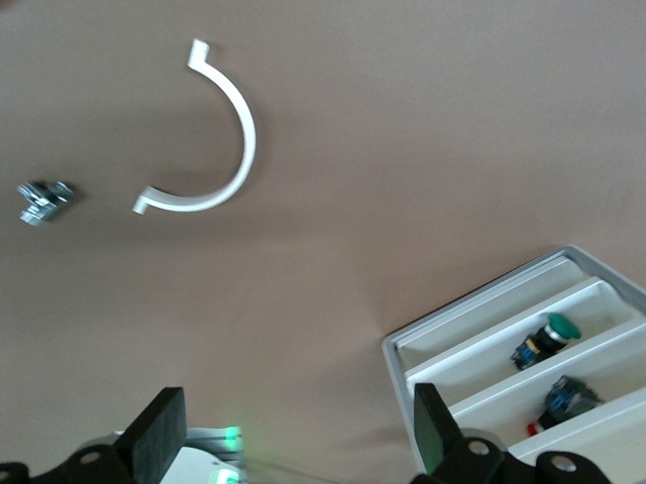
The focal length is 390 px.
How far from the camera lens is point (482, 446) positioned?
0.103 metres

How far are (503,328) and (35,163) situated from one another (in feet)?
1.834

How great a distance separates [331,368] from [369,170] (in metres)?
0.303

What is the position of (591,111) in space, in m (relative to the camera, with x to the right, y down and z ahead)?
(0.300, -0.152, 0.437)

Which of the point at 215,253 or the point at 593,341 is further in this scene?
the point at 215,253

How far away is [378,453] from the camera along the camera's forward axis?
0.677 metres

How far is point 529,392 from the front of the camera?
40.7 cm

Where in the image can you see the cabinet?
(483, 334)

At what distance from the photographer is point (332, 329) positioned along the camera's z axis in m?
0.550

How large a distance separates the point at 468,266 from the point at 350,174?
0.205m

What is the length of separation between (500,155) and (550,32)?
130mm

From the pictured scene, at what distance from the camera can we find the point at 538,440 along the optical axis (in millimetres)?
345

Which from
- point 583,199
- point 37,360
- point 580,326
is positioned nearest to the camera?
point 580,326

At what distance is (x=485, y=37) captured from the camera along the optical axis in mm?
398

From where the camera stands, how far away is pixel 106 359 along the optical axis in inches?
21.66

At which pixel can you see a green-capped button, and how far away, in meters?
(551, 338), 0.438 meters

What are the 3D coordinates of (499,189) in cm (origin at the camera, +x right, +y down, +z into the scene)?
(20.9, -6.9, 47.1)

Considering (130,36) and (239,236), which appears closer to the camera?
(130,36)

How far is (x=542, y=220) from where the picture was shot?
0.494 m
